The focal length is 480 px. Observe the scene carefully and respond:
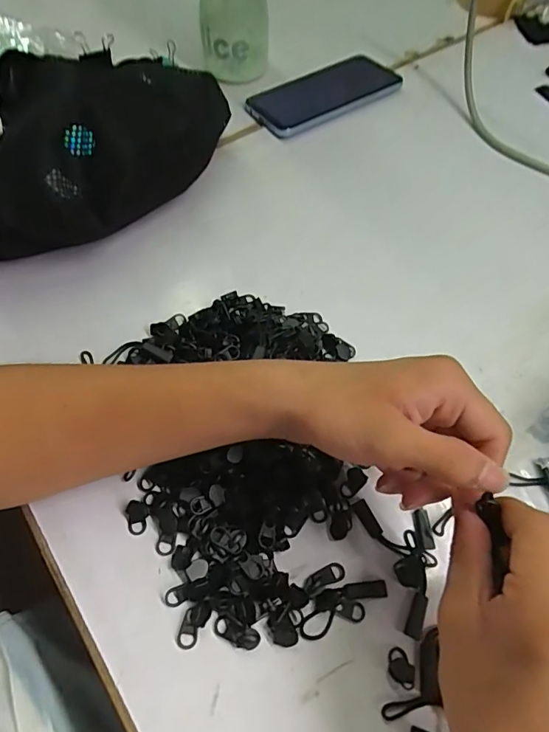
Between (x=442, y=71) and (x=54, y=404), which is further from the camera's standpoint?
(x=442, y=71)

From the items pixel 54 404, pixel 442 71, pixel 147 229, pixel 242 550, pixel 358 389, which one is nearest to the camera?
pixel 358 389

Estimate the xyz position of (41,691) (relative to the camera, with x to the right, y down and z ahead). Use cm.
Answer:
(-16.6, 23.1, 33.9)

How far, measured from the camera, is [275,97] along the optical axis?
494mm

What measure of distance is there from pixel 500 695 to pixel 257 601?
136 mm

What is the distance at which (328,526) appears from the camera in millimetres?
298

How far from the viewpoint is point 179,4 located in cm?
71.8

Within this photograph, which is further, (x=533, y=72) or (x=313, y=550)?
(x=533, y=72)

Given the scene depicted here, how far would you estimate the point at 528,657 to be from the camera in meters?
0.161

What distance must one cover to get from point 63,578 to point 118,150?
0.278m

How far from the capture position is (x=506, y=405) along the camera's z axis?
0.342 metres

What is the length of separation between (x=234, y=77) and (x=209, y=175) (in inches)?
6.84

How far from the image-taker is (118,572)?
11.16 inches

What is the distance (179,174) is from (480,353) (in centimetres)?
27.8

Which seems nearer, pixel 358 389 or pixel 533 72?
pixel 358 389

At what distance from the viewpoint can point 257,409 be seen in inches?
9.09

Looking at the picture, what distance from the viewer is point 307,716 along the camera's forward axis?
0.252 m

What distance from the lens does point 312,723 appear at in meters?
0.250

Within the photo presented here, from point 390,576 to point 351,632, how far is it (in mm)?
39

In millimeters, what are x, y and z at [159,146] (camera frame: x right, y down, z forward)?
(-83, -158, 342)

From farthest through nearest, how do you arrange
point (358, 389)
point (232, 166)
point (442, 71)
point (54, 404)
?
point (442, 71)
point (232, 166)
point (54, 404)
point (358, 389)

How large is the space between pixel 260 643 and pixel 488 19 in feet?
2.404

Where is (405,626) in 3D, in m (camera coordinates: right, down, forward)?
(0.075, 0.149, 0.272)
